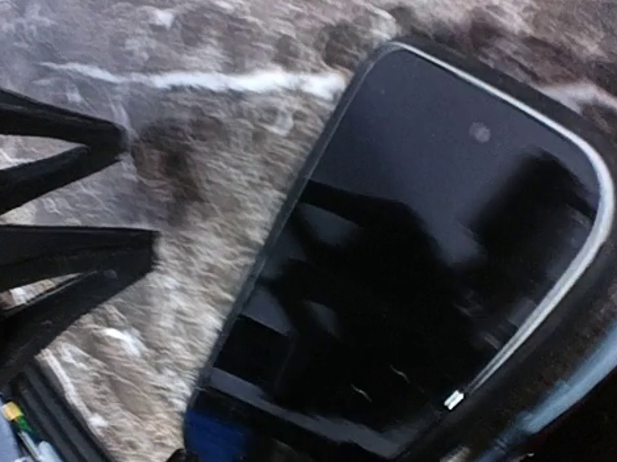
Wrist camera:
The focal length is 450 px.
What's the z-distance of point 158,370 from the camera? Use cm. Tell me briefly.
Answer:
Around 17.5 centimetres.
What's the z-distance of point 214,234 from the camera? Use cm. Tell me briefly.
Answer:
Around 14.7 centimetres.
What's the z-distance of point 213,334 from the camera? Use cm. Tell me briefly.
Answer:
Around 15.2 centimetres.
What's the z-distance of point 130,420 from the camera? Use cm. Tell me briefly.
Answer:
Around 19.5 centimetres.
What's the z-distance of point 594,50 from the camera? Use cm. Tell me briefly.
Answer:
Around 8.0 centimetres.
What's the z-distance of point 335,145 from the camera? Use cm. Tell me briefly.
Answer:
Around 10.3 centimetres.
If I'm looking through this camera, how far away is point 13,276? Use cm. Tell me briefly.
Answer:
Looks like 9.7 centimetres.
Distance of point 130,420 relative to point 213,334? Use cm. Tell me briefly.
Answer:
Looks like 8.8 centimetres.
